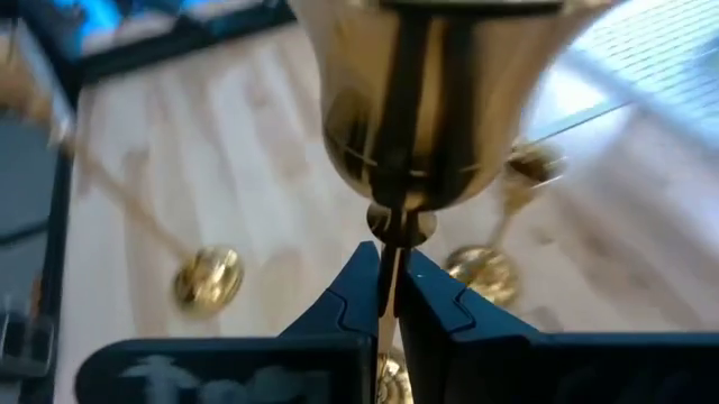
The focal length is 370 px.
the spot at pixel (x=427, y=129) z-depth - 3 in
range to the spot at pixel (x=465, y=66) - 2 in
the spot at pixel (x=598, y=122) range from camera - 17 in
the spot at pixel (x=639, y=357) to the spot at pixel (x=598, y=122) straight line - 19 in
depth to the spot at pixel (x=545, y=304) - 12 in
